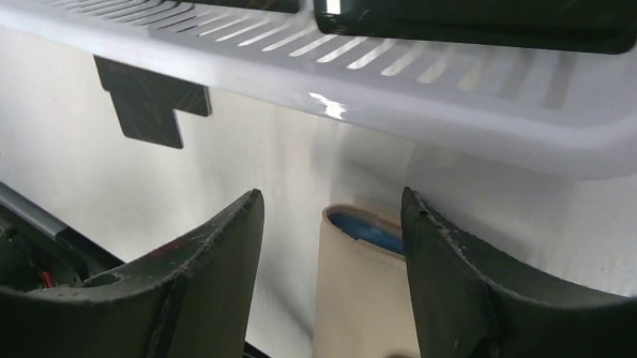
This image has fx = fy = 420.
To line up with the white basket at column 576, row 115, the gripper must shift right.
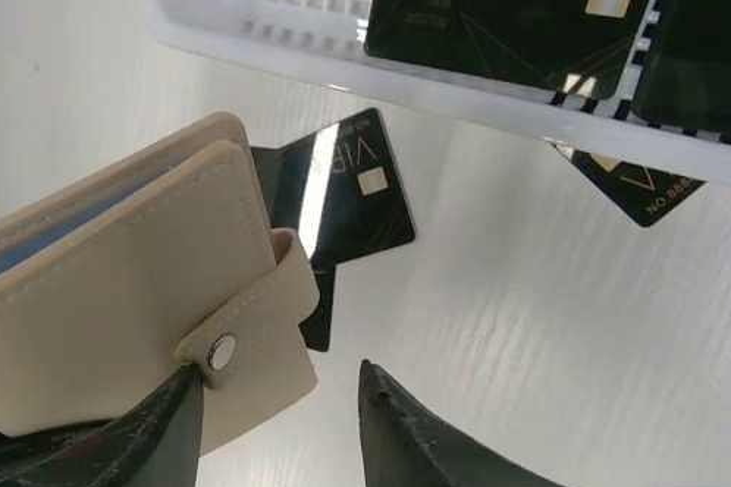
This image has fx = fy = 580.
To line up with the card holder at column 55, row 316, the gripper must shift left.
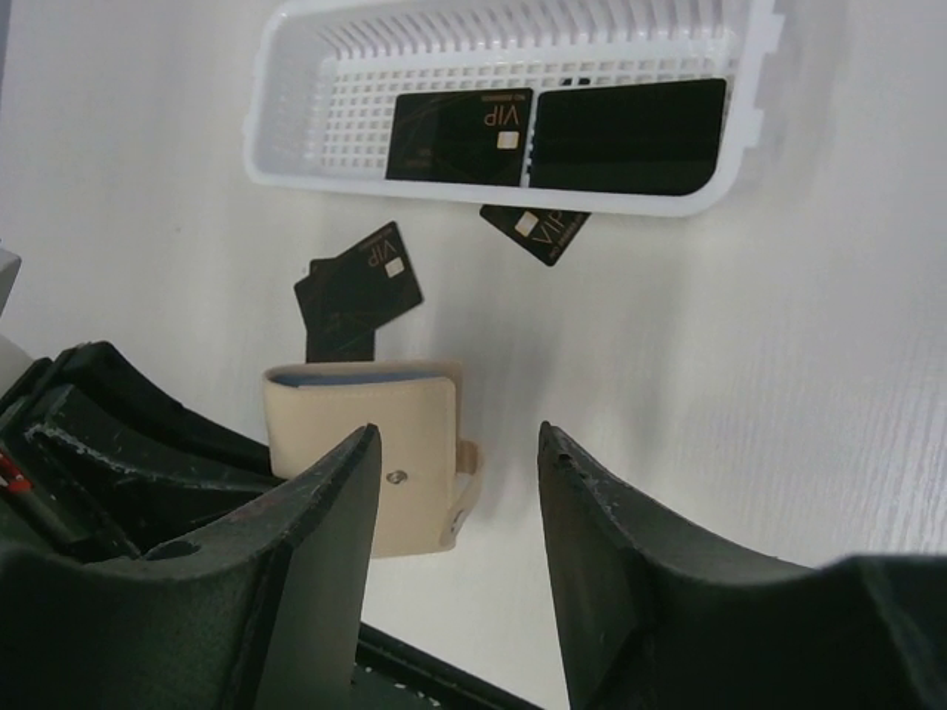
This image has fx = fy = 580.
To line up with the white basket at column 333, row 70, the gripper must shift left.
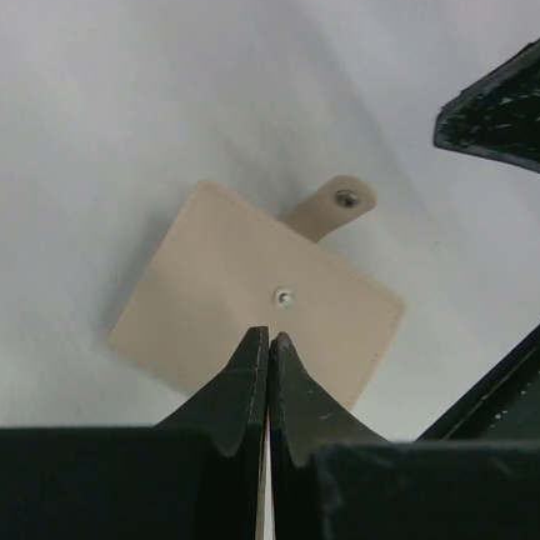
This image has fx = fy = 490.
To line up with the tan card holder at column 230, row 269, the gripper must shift left.
